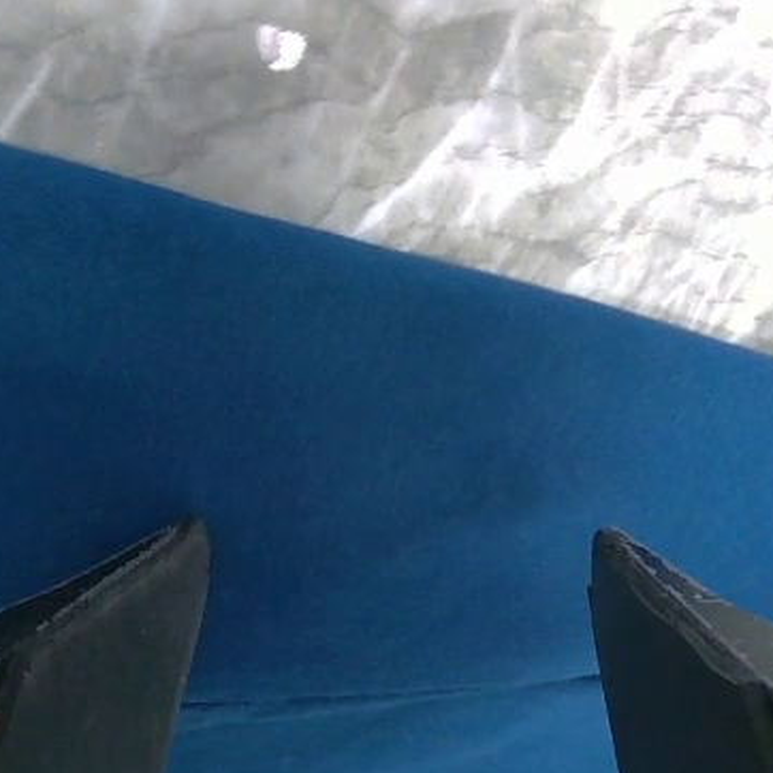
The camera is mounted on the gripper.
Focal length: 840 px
To reach the navy cloth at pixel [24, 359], the hand has to go left.
The camera sees the navy cloth at a depth of 5 inches.
